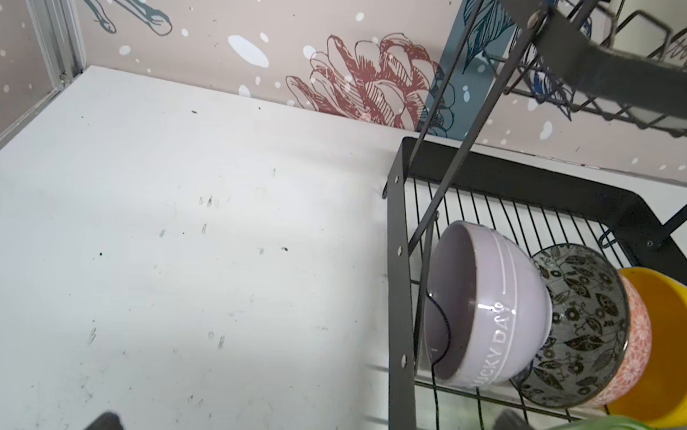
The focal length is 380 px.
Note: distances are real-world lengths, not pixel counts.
Straight-line distance, the spot at pixel (211, 257) to the spot at pixel (160, 80): 32.2 cm.
Out of the spot at pixel (349, 165) and the spot at pixel (211, 257), the one further from the camera is the spot at pixel (349, 165).
Measured from the camera, the spot at pixel (410, 399) is 23.6 cm away.
The difference in camera distance, the spot at pixel (160, 80) minus the spot at pixel (296, 424), is 25.7 cm.
From the viewpoint of this photo, the spot at pixel (180, 375) is 27.4 cm away.
Looking through the camera, the spot at pixel (517, 342) is about 24.9 cm away.
Straight-line distance, the spot at pixel (517, 342) to the spot at pixel (349, 165): 30.0 cm.
